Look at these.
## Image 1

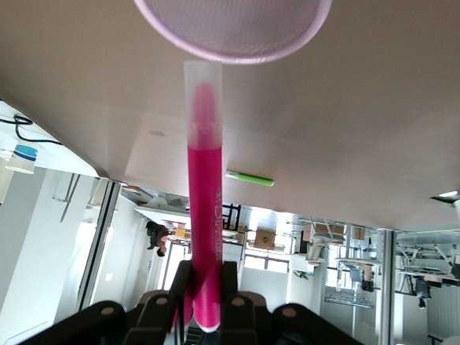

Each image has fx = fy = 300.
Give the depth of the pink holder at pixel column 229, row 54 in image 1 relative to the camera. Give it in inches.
Close to 8.1 inches.
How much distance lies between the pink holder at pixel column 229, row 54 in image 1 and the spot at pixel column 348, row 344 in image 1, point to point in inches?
Just about 7.0 inches.
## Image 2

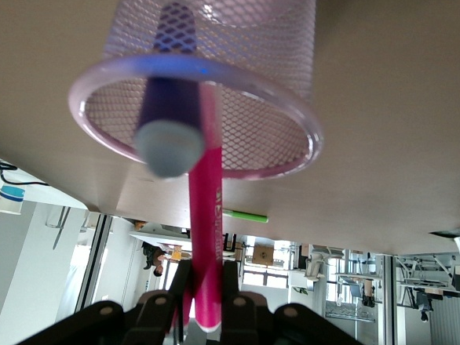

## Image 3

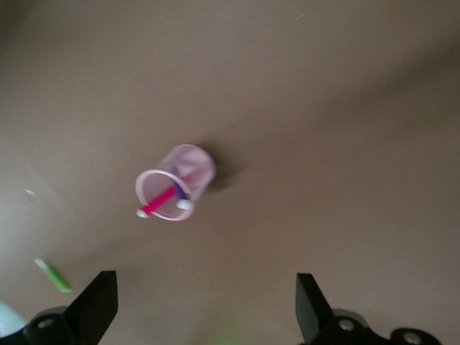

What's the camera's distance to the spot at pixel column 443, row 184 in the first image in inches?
23.1 inches or so.
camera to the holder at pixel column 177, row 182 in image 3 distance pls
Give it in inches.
Close to 17.3 inches.
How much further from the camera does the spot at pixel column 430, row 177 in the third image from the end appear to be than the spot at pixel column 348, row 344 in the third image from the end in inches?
My estimate is 18.5 inches.
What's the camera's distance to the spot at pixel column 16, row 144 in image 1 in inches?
It's about 36.4 inches away.
